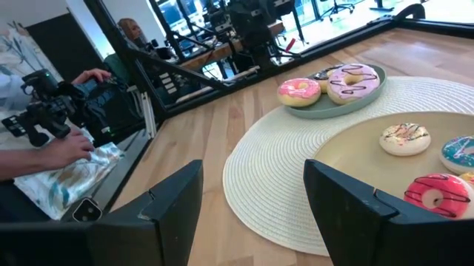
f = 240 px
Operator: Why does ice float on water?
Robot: Ice floats because it is less dense than liquid water.
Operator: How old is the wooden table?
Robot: I can't tell the table's age from a photo.
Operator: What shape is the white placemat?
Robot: Round
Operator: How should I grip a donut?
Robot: Hold it gently by its sides so it isn't squashed and the decorated top isn't disturbed.
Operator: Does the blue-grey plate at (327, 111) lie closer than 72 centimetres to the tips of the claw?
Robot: yes
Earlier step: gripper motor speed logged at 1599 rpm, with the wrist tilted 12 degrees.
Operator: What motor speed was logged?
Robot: The gripper motor speed was logged at 1599 rpm.
